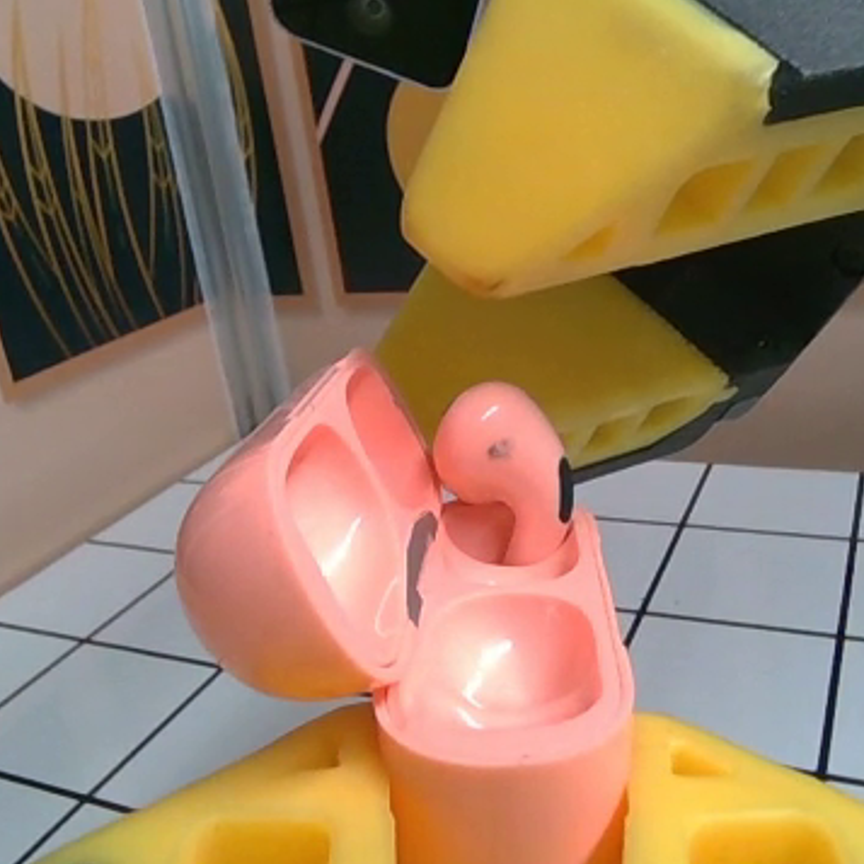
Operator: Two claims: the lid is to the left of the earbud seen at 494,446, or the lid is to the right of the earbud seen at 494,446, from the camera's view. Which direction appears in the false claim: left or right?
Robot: right
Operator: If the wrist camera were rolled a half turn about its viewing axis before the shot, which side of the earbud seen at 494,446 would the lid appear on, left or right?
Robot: right
